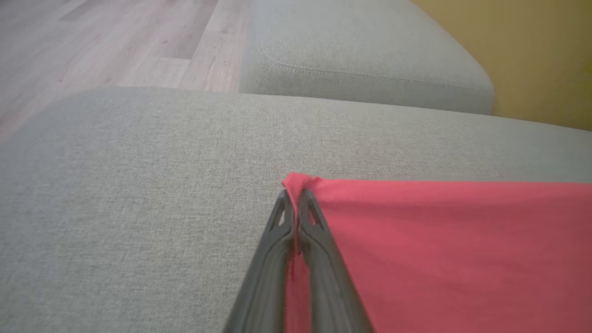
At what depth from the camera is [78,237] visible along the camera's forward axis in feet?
0.472

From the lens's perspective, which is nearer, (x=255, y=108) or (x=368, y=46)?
(x=255, y=108)

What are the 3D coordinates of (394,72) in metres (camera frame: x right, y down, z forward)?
(0.189, -0.199, 0.427)

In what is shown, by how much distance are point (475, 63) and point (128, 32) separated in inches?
55.26

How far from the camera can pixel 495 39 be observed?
0.529 m

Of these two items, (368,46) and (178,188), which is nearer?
(178,188)

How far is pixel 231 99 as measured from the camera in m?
0.263

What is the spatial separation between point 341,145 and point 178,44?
116.0 cm

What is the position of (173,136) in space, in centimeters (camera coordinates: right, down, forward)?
(-11.5, -3.8, 21.1)

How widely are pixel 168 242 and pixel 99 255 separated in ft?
0.138

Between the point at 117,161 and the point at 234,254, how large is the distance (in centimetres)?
13.2

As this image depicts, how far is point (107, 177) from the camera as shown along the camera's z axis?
175mm

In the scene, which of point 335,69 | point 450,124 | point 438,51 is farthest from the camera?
point 438,51

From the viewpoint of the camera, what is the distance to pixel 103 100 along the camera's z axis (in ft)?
0.795

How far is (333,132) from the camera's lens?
0.241 m

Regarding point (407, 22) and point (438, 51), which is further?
point (407, 22)

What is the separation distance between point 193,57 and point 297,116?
97.7 cm

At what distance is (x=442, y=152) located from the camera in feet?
0.784

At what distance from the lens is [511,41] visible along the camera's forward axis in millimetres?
494

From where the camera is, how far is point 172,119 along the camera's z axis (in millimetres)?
228

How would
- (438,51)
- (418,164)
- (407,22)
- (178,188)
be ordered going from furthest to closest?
1. (407,22)
2. (438,51)
3. (418,164)
4. (178,188)

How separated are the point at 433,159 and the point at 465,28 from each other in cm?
65.3

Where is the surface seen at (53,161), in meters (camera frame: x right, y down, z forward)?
(-0.204, -0.013, 0.181)
